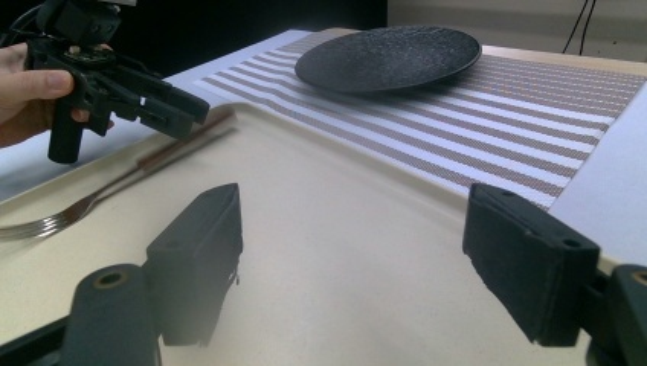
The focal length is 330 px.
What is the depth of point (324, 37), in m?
0.552
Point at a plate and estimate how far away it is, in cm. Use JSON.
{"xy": [394, 57], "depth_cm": 40.6}
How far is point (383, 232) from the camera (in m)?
0.194
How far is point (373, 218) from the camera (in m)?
0.204
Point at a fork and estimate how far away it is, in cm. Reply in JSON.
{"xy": [52, 224], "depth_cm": 24.9}
